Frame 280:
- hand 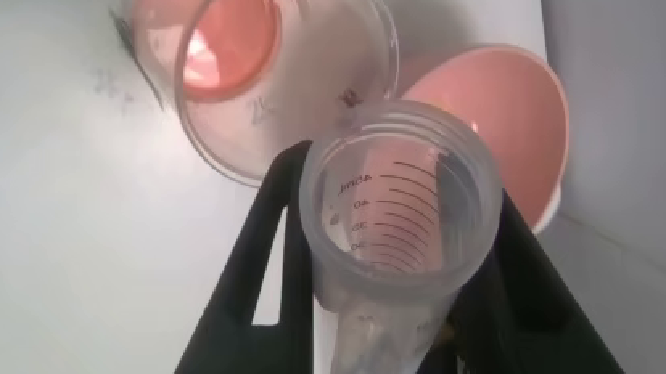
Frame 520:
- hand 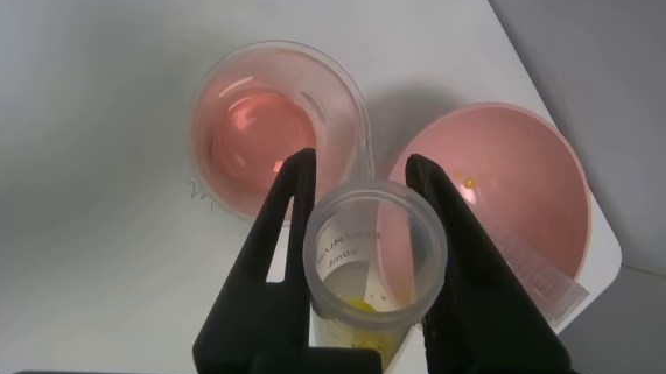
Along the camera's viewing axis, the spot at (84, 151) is 235 mm out.
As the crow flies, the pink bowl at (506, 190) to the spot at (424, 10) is 151 mm.
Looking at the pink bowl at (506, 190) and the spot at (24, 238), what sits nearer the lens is the spot at (24, 238).
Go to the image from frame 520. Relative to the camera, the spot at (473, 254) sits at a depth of 82 mm.
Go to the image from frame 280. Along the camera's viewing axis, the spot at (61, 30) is 226 mm out.
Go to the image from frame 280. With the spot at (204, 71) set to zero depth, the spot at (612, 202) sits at 153 mm.
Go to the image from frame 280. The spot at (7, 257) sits 253 mm from the camera.
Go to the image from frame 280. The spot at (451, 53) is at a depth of 246 mm.
